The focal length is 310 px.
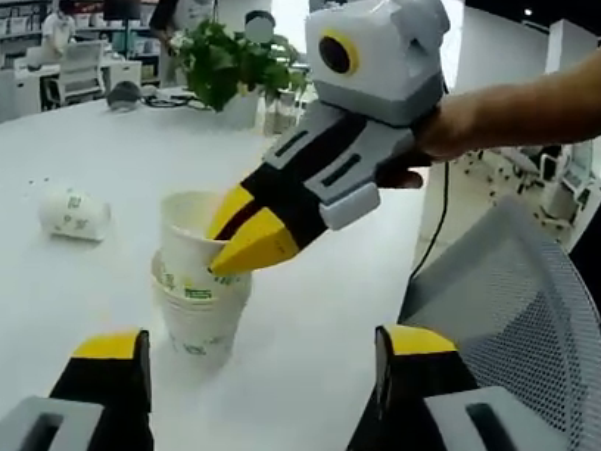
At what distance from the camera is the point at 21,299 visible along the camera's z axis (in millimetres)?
228

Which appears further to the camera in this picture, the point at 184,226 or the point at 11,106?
the point at 11,106

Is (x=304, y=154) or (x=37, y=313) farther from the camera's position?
(x=37, y=313)

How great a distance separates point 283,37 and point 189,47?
0.873 ft

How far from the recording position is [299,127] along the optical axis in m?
0.203

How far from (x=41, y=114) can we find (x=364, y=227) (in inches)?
42.40

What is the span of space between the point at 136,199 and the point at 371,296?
37.3cm

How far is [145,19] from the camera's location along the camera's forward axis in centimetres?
429.4

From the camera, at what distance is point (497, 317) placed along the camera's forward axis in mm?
256

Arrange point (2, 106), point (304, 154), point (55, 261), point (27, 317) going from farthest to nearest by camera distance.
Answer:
point (2, 106)
point (55, 261)
point (27, 317)
point (304, 154)

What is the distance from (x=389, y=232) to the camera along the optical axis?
1.627 ft

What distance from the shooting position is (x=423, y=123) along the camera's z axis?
179 millimetres

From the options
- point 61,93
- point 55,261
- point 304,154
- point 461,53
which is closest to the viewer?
point 304,154

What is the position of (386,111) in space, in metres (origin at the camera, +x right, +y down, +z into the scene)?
(0.049, -0.061, 0.160)

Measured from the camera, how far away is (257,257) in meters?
0.164

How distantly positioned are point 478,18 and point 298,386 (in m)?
6.018

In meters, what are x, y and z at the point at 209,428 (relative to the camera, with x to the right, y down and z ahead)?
(-0.063, 0.161, 0.199)

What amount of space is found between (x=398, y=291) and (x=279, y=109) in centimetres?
64.3

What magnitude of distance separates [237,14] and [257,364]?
6762 millimetres

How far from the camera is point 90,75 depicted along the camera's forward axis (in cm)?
217.0

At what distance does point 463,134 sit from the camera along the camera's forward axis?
196 mm

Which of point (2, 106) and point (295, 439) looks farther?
point (2, 106)

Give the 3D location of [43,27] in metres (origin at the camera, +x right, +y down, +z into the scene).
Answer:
(-3.142, -2.371, 2.246)
